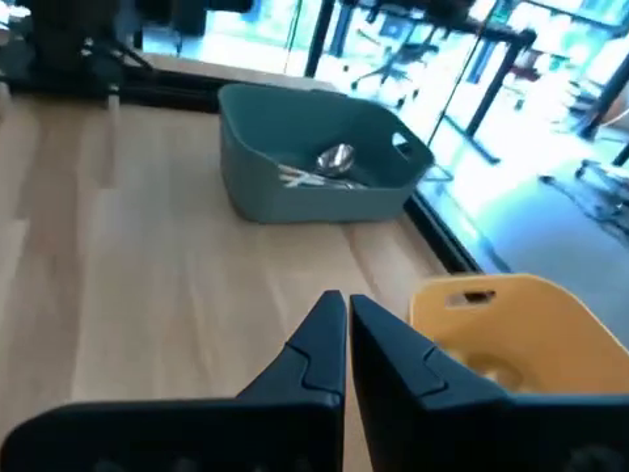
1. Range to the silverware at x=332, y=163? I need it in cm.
roughly 48 cm
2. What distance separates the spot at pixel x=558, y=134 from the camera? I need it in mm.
roughly 3773 mm
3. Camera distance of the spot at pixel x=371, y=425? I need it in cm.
roughly 8 cm
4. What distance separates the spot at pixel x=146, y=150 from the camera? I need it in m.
roughly 0.44 m
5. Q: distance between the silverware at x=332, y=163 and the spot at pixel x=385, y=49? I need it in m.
roughly 3.16 m
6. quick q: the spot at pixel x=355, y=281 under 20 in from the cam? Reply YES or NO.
YES
